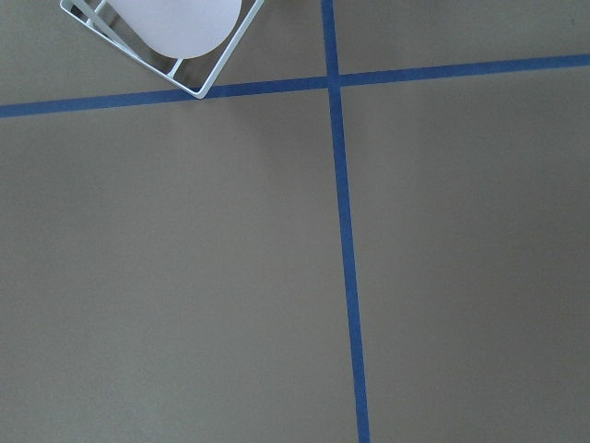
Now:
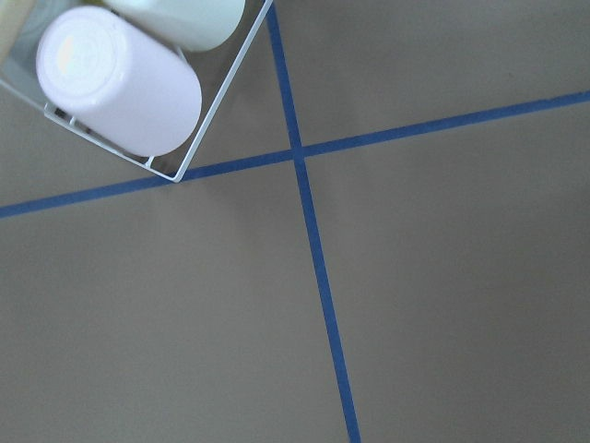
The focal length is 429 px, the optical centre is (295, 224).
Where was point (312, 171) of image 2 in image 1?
[347, 102]
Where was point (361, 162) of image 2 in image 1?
[401, 99]
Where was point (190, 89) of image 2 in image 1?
out of view
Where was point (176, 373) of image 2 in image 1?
[182, 300]
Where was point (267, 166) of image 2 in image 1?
[299, 92]
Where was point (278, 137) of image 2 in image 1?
[315, 61]
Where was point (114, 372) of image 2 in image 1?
[118, 292]
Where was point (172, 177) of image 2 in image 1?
[196, 92]
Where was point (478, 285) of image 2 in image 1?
[506, 243]
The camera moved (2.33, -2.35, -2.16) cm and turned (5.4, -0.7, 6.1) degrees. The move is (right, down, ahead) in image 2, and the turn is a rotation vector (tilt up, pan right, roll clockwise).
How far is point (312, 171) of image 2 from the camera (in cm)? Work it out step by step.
Same point in image 1: (347, 102)
Lens distortion: small
Without the rotation = (347, 102) rotated by (-5.4, 0.7, -6.1) degrees = (340, 140)
Shift in y = 140 − 171 = -31 px
Pixels from centre = 140 − 224 = -84 px
Depth = (focal length × move down − pixels from centre × move ahead) ÷ shift = (429 × (-2.35) − (-84) × (-2.16)) ÷ (-31) = (-1008.15 − 181.44) ÷ (-31) = -1189.59 ÷ (-31) = 38.4 cm
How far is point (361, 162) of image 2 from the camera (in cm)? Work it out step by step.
Same point in image 1: (401, 99)
Lens distortion: small
Without the rotation = (401, 99) rotated by (-5.4, 0.7, -6.1) degrees = (392, 131)
Shift in x = 392 − 361 = 31 px
Pixels from centre = 392 − 295 = 97 px
Depth = (focal length × move right − pixels from centre × move ahead) ÷ shift = (429 × 2.33 − 97 × (-2.16)) ÷ 31 = (999.57 − (-209.52)) ÷ 31 = 1209.09 ÷ 31 = 39.0 cm
